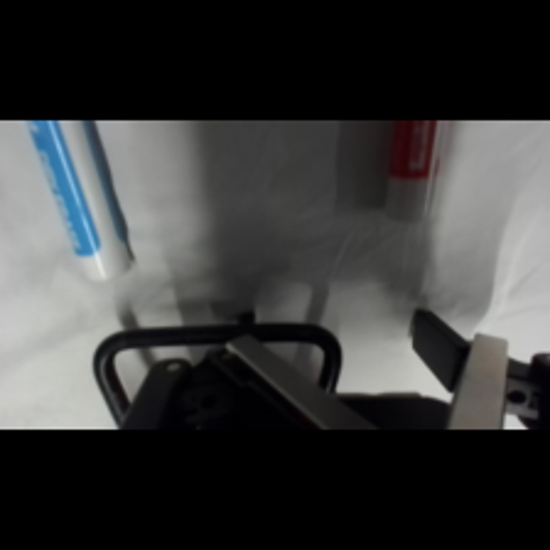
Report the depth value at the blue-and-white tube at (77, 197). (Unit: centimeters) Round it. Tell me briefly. About 11 centimeters.
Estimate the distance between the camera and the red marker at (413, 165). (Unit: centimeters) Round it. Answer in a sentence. It's about 11 centimeters away.
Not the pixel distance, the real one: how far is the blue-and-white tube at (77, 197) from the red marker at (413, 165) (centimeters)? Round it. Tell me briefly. roughly 12 centimeters
